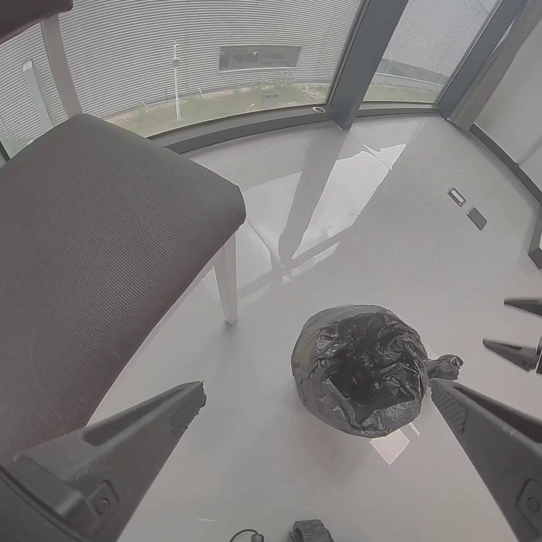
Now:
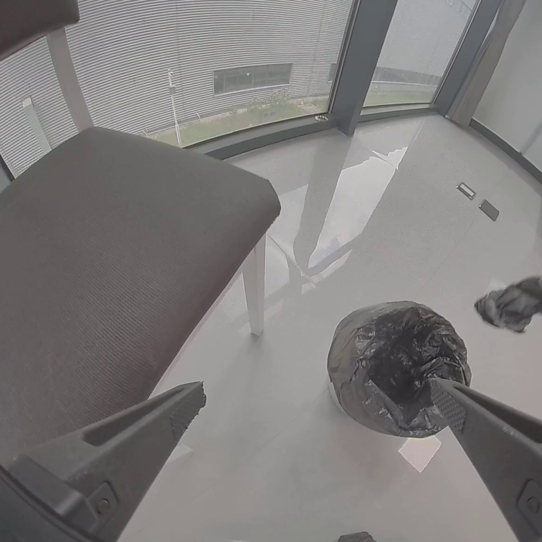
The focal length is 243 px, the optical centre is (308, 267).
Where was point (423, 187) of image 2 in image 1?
[414, 189]
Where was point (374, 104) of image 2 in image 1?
[376, 98]
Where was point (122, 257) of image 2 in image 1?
[95, 258]
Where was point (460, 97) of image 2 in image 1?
[464, 101]
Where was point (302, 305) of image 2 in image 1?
[277, 297]
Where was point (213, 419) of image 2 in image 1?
hidden
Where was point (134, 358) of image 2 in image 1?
[101, 351]
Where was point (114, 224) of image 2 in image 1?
[90, 224]
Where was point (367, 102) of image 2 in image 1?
[368, 97]
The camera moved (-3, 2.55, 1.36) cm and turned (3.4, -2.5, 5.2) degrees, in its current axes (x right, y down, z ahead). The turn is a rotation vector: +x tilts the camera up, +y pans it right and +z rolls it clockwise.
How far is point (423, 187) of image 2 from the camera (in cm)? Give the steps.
In image 1: (414, 189)
Lens distortion: too large to triangulate
Depth by eye: about 109.6 cm
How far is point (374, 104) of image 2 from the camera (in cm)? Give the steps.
In image 1: (376, 98)
Lens distortion: too large to triangulate
Depth by eye: about 141.0 cm
